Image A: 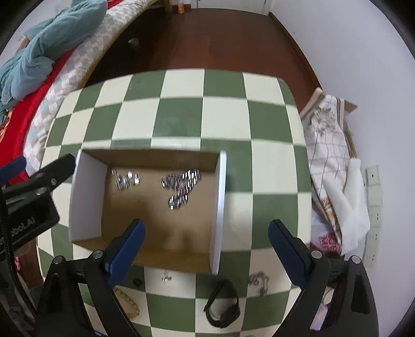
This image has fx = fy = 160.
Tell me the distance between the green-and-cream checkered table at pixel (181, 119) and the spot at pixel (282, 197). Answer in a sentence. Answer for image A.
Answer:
The distance of the green-and-cream checkered table at pixel (181, 119) from the spot at pixel (282, 197) is about 196 millimetres.
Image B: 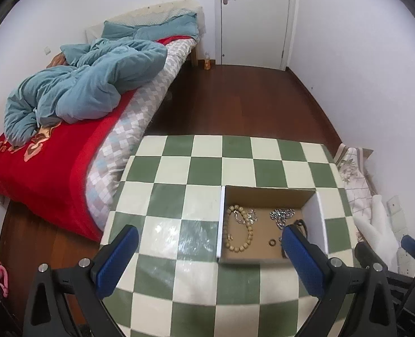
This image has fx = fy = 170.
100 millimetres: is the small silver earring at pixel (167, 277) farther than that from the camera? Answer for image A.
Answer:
yes
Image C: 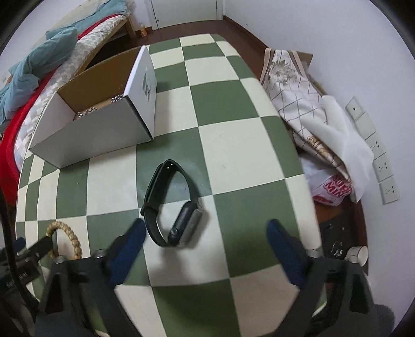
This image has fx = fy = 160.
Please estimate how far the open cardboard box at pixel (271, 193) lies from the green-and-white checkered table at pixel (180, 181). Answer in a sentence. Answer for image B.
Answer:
The distance separating the open cardboard box at pixel (271, 193) and the green-and-white checkered table at pixel (180, 181) is roughly 195 millimetres.
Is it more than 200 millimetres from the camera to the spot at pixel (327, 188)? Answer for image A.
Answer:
yes
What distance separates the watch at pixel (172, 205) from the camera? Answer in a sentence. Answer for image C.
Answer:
From the lens, the watch at pixel (172, 205) is about 149 millimetres away.
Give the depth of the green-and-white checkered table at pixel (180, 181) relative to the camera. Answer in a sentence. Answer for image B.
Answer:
From the lens, the green-and-white checkered table at pixel (180, 181) is about 381 millimetres away.
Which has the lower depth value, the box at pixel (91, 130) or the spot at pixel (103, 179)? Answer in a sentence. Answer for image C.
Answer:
Between the box at pixel (91, 130) and the spot at pixel (103, 179), the one closer to the camera is the box at pixel (91, 130).
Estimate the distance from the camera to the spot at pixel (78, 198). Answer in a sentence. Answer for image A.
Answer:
The range from the camera to the spot at pixel (78, 198) is 152 millimetres.
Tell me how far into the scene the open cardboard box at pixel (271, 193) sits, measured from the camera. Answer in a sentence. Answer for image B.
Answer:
Along the camera's viewing axis, the open cardboard box at pixel (271, 193) is 293 millimetres out.
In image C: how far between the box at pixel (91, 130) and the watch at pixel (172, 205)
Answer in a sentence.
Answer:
The segment joining the box at pixel (91, 130) and the watch at pixel (172, 205) has a length of 117 millimetres.
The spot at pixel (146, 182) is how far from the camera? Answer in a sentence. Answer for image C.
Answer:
The depth at the spot at pixel (146, 182) is 158 millimetres.
